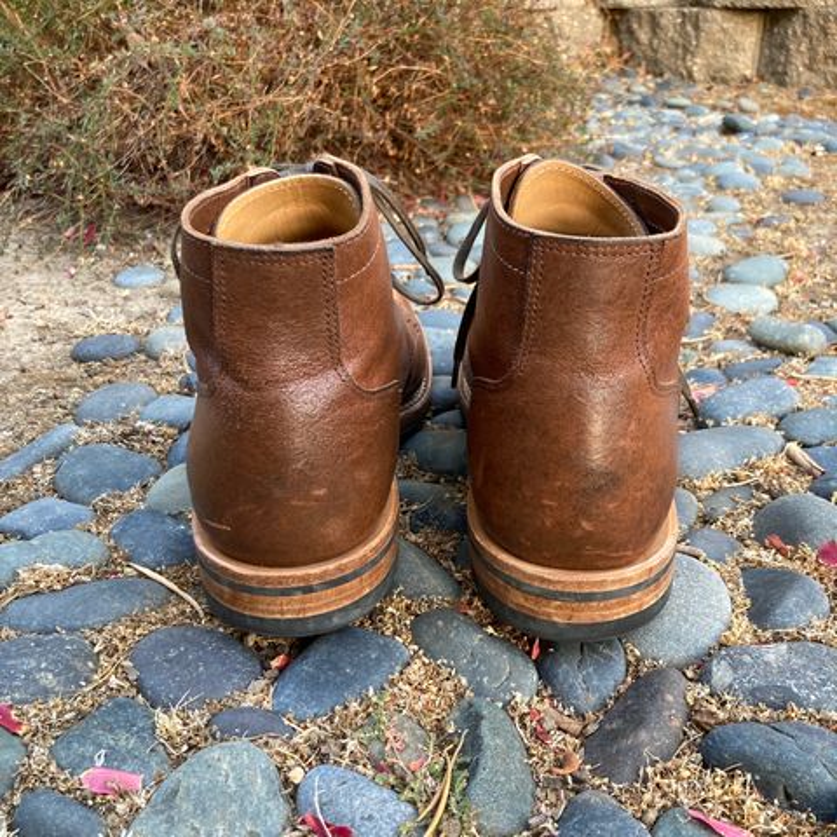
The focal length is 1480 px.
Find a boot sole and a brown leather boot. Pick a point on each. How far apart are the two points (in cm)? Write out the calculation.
Boot sole: pixel (572, 588), depth ~ 55.8 cm
Brown leather boot: pixel (572, 398), depth ~ 54.5 cm
Offset in the image plane ~ 7.1 cm
Depth offset = 55.8 - 54.5 = 1.3 cm
Straight-line distance = sqrt(offset in the image plane**2 + depth offset**2) = sqrt(7.1**2 + 1.3**2) = 7.2 cm
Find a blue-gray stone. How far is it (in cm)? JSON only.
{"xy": [337, 672], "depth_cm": 57.2}
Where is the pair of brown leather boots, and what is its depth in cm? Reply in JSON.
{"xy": [374, 387], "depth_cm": 56.7}
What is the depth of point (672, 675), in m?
0.57
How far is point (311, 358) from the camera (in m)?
0.54
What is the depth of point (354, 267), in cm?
54.3
